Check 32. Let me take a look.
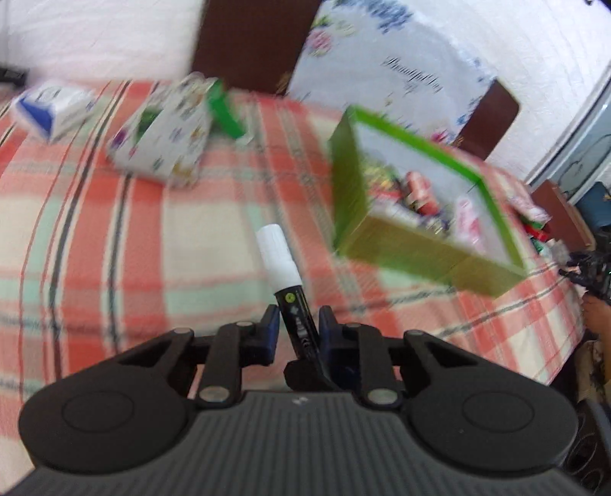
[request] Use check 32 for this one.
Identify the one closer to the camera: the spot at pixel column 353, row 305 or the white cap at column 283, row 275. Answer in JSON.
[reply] {"value": "white cap at column 283, row 275"}
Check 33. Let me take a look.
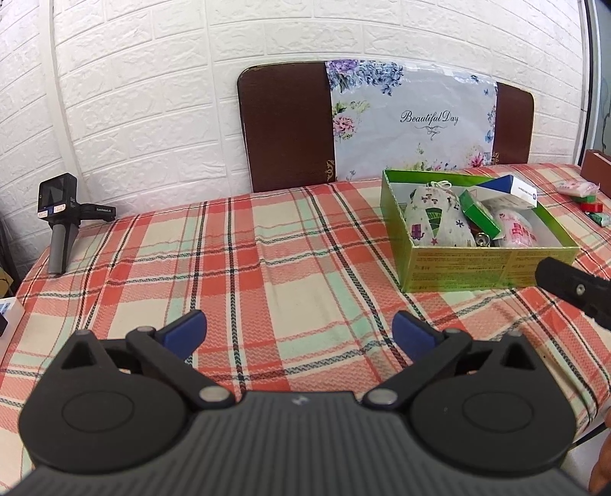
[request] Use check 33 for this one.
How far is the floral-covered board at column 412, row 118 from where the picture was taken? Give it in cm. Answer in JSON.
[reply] {"value_cm": 53.4}
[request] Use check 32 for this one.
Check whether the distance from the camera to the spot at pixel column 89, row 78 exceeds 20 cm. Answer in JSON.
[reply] {"value": true}
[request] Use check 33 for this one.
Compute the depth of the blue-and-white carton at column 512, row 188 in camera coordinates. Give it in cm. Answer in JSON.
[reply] {"value_cm": 31.1}
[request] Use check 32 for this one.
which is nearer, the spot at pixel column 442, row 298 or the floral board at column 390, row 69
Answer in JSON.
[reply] {"value": "spot at pixel column 442, row 298"}
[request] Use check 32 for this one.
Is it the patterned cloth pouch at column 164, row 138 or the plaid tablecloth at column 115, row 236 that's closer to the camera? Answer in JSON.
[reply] {"value": "plaid tablecloth"}
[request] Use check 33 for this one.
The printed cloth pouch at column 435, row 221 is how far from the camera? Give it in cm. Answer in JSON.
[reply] {"value_cm": 33.2}
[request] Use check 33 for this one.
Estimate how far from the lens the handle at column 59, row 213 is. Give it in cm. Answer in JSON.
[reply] {"value_cm": 36.6}
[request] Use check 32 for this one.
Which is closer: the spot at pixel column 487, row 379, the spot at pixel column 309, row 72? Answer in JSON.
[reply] {"value": "spot at pixel column 487, row 379"}
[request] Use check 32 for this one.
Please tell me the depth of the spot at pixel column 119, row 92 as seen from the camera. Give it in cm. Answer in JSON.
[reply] {"value_cm": 30.5}
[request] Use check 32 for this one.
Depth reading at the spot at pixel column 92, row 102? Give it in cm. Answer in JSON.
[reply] {"value_cm": 24.2}
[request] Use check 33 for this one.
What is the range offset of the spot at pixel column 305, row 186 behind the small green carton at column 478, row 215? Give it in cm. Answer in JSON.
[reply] {"value_cm": 26.4}
